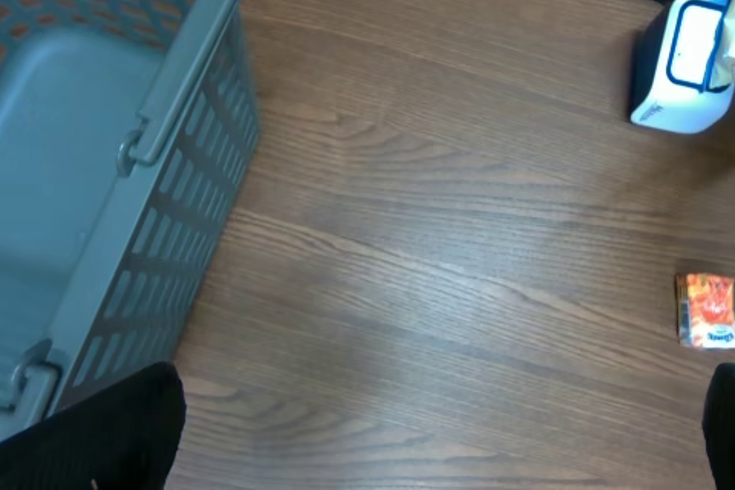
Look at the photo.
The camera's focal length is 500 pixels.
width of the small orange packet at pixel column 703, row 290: 54 millimetres
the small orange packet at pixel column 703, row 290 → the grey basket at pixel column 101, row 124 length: 620 millimetres
